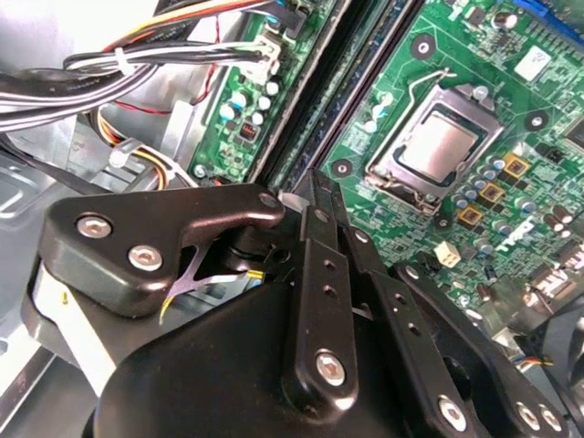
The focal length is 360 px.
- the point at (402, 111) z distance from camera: 0.191 metres
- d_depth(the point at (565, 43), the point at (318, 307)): 0.093 metres
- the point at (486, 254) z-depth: 0.236 metres
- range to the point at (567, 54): 0.174 metres
